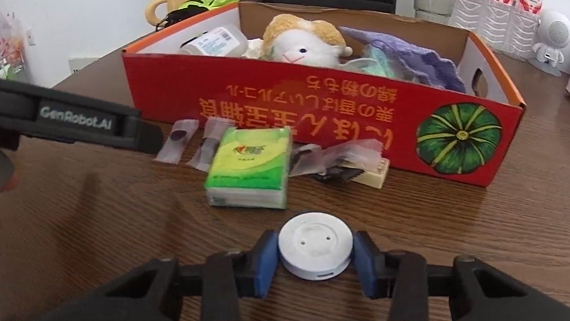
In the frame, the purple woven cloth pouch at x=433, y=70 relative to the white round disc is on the right.
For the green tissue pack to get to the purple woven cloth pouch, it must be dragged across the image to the right.
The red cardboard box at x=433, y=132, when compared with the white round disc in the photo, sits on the right.
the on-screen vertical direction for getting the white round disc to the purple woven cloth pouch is up
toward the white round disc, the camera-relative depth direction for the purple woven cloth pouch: closer
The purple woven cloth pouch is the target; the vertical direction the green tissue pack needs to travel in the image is up.
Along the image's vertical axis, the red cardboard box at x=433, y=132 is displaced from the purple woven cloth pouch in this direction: down.
